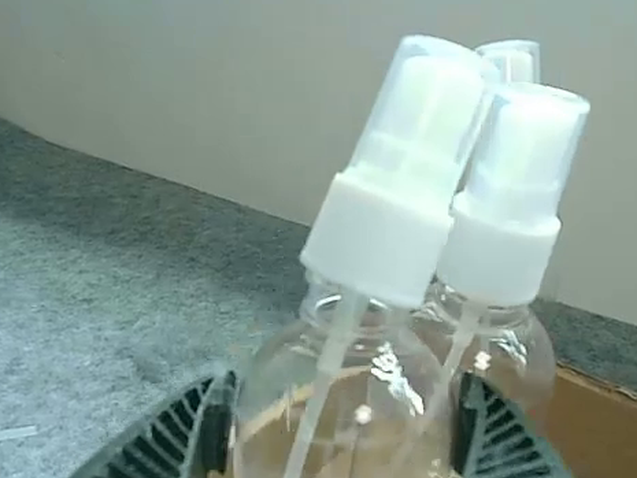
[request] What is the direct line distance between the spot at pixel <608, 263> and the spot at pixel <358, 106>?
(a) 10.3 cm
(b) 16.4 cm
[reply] (b)
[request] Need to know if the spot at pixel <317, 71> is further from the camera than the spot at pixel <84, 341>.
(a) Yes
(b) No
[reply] (a)
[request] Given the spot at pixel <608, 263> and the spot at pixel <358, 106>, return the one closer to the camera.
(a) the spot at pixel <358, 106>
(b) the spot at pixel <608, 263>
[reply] (b)
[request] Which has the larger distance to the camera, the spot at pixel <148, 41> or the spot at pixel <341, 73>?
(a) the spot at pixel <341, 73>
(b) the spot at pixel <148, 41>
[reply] (b)
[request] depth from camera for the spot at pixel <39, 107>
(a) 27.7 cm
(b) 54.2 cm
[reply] (b)
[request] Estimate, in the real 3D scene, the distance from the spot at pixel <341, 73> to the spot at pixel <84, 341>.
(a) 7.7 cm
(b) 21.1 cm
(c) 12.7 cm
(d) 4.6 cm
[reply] (b)
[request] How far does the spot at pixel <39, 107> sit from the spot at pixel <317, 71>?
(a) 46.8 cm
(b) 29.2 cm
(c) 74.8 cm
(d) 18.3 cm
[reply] (b)
